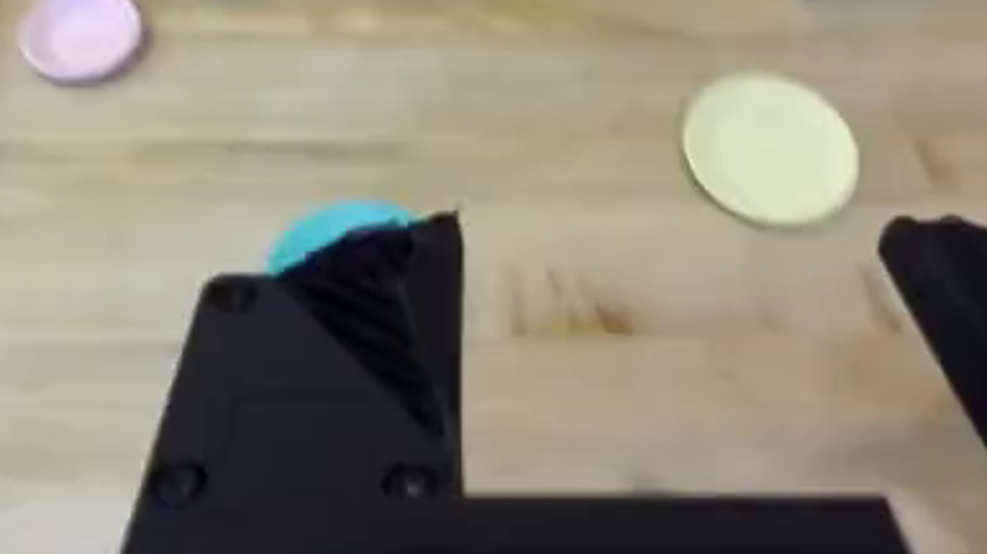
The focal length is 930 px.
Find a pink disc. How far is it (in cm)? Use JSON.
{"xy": [85, 26], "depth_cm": 64.8}
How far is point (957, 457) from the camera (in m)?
0.530
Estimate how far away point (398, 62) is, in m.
0.651
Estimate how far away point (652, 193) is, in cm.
60.6
